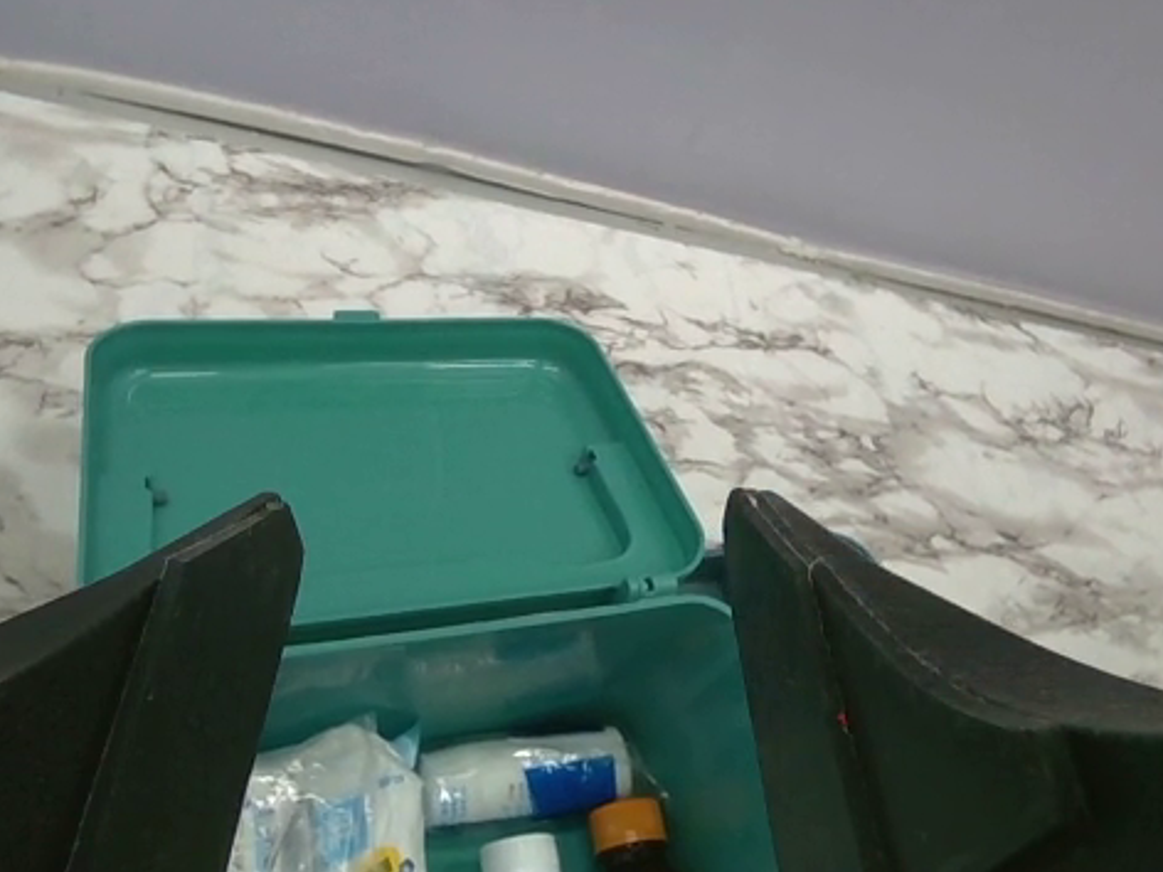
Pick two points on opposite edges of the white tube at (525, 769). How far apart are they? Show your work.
Actual size ~ 3.0 cm
Edge pixels: (522, 736), (530, 817)
Size in the image = sqrt((530 - 522)**2 + (817 - 736)**2) = 81 px
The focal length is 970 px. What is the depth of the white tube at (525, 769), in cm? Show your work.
Depth = focal length * actual size / size in the image = 970 * 3.0 / 81 = 35.9 cm
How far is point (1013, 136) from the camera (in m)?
0.638
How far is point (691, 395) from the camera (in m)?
0.569
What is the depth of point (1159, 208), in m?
0.686
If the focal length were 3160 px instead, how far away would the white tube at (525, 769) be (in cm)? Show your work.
Depth = focal length * actual size / size in the image = 3160 * 3.0 / 81 = 117.0 cm
